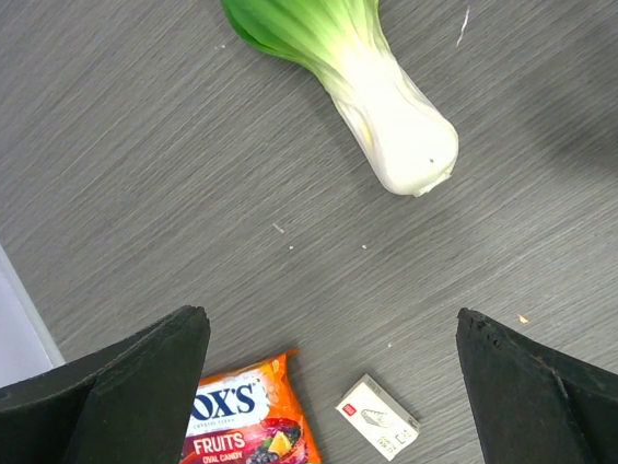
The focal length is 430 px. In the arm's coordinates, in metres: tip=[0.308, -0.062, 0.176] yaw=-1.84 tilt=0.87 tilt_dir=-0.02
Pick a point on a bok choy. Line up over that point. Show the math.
Bok choy: pixel (334, 37)
Spot straight below the gripper: (396, 281)
Offset right in the picture ≈ -0.027 m
Offset up in the picture ≈ 0.144 m
Picture right, in the arm's axes = (cos(yaw), sin(yaw)) = (cos(-1.84), sin(-1.84)) = (-0.266, -0.964)
Picture up, in the arm's axes = (-sin(yaw), cos(yaw)) = (0.964, -0.266)
Move = offset right * picture right + offset up * picture up = -0.027 * (-0.266, -0.964) + 0.144 * (0.964, -0.266) = (0.146, -0.012) m
Goal = tip + move = (0.308, -0.062) + (0.146, -0.012) = (0.454, -0.074) m
Distance to move = sqrt(0.146^2 + (-0.012)^2) = 0.146 m
Already lined up (within 0.02 m)? 0.146 >= 0.02, so no
